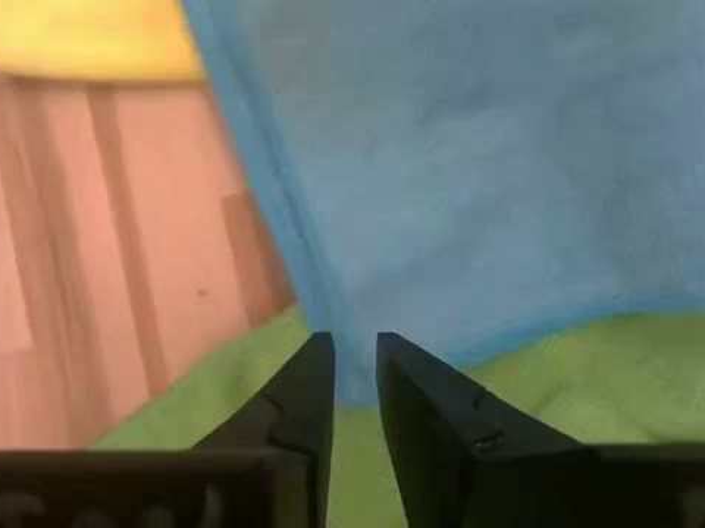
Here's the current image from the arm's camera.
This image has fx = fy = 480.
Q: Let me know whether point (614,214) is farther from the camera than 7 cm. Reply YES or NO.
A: YES
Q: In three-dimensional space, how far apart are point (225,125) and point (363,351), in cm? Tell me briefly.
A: 9.9 cm
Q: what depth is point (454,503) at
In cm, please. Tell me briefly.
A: 7.2 cm, roughly.
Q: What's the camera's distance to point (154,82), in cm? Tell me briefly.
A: 18.2 cm or so.
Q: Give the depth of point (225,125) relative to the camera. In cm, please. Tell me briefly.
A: Depth: 17.8 cm.
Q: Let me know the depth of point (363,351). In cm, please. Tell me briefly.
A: Around 15.8 cm.
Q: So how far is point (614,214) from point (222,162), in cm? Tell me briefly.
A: It's about 13.6 cm.
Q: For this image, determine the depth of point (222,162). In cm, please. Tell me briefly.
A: 17.9 cm, roughly.
